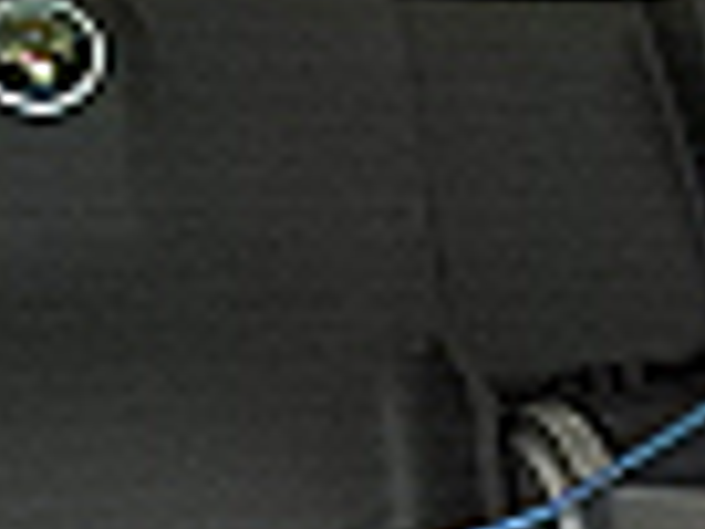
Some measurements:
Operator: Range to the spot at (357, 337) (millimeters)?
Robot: 445 millimeters, roughly.
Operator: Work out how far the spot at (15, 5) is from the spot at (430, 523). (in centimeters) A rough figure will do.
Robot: approx 29 centimeters
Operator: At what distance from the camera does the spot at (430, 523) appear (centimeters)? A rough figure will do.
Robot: I'd estimate 42 centimeters.
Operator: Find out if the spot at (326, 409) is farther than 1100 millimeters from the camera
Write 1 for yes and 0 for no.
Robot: 0
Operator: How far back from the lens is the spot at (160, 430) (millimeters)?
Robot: Looks like 431 millimeters.
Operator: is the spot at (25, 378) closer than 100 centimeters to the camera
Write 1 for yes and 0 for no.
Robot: 1
